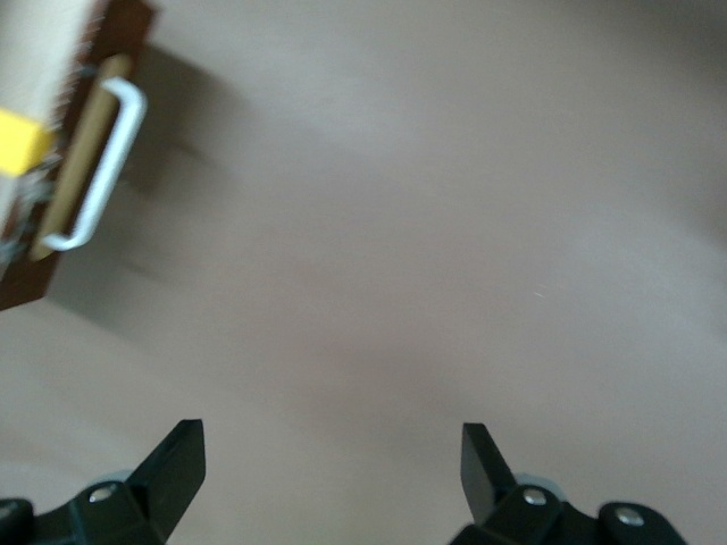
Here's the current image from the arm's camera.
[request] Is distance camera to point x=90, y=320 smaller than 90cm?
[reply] yes
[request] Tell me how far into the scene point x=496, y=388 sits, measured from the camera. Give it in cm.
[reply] I'd say 57.8cm.
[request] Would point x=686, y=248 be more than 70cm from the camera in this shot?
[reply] no
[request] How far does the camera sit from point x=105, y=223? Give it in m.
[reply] It's about 0.568m away.
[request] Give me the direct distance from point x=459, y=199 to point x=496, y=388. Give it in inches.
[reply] Approximately 10.0in.
